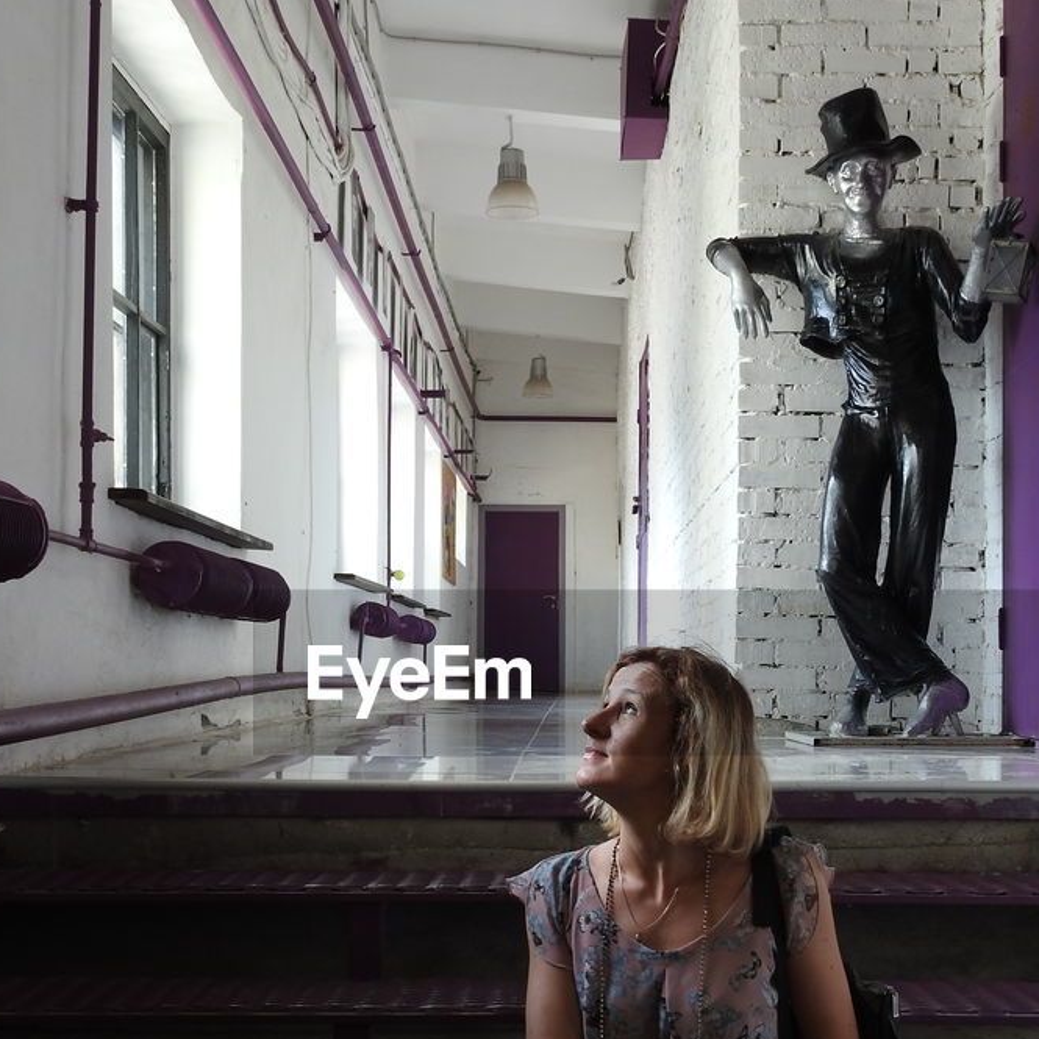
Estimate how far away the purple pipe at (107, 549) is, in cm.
311.5
